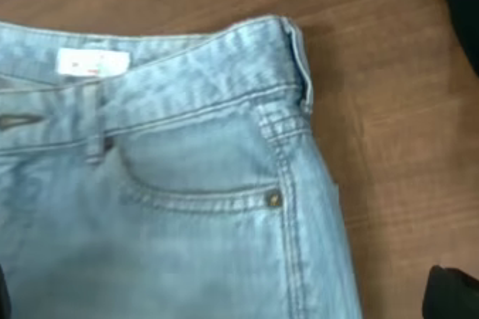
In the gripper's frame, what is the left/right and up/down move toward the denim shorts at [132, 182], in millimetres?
Left 56 millimetres, then down 74 millimetres
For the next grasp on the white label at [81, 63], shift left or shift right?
Left
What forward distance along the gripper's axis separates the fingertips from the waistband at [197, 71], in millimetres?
173 millimetres
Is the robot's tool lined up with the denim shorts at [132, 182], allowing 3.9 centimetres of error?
No
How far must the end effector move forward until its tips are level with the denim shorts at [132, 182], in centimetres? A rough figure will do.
16 centimetres
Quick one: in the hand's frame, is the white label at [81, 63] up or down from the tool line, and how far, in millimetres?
Down 21 millimetres
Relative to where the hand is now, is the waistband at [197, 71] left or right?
Left
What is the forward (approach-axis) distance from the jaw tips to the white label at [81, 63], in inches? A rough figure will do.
9 inches
